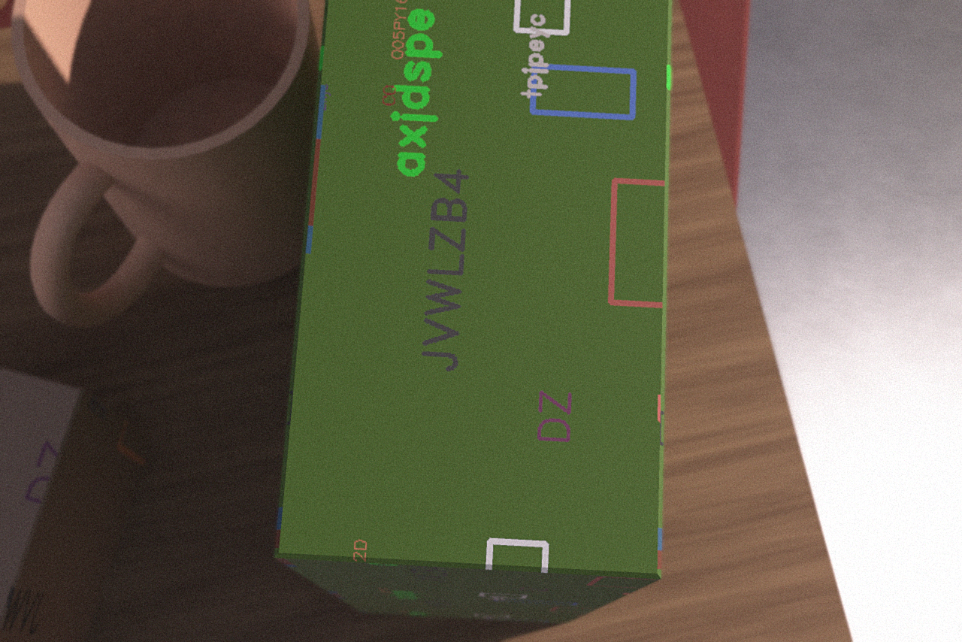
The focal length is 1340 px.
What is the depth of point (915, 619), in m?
1.163
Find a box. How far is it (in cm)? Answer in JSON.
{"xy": [482, 309], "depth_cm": 23.0}
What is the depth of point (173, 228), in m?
0.385
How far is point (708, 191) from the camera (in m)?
0.453
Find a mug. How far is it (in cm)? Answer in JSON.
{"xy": [171, 99], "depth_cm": 45.4}
